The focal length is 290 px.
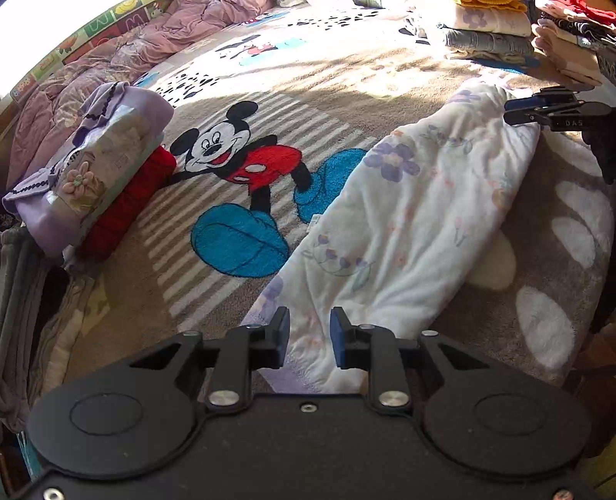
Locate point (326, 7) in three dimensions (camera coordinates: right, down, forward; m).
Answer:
(0.067, -0.960, 0.844)

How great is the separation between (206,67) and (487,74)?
2.348 feet

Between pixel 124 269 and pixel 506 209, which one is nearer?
pixel 506 209

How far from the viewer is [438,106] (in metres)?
0.348

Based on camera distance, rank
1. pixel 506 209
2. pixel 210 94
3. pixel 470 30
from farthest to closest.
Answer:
pixel 210 94 → pixel 470 30 → pixel 506 209

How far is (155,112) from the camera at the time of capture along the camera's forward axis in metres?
0.295

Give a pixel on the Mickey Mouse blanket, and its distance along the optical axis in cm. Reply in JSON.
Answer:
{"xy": [239, 154], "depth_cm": 37.2}

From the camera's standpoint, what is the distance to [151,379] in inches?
2.40

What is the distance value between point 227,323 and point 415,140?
0.252 metres

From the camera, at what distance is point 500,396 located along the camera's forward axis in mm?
52

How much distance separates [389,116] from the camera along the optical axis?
34.9cm

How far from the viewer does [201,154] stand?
39.8 centimetres

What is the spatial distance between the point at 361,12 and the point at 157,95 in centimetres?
81.8

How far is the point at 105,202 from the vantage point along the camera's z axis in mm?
299

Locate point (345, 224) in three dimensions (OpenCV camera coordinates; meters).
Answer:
(0.029, -0.019, 0.229)

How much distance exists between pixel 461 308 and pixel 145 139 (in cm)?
38.4

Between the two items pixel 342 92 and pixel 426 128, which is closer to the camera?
pixel 426 128

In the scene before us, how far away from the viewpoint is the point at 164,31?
3.061 ft
